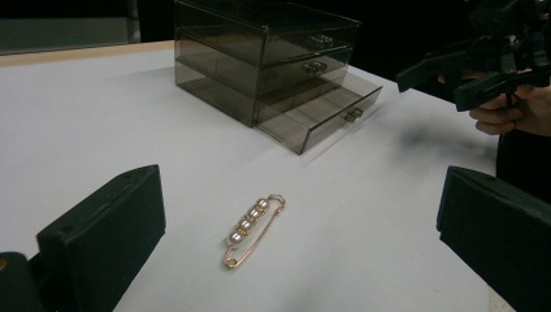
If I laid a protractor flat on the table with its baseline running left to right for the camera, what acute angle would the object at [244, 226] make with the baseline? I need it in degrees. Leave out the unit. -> 62
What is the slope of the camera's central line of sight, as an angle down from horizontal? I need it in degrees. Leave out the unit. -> 36
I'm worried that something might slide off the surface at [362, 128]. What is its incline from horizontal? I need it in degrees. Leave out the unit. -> 0
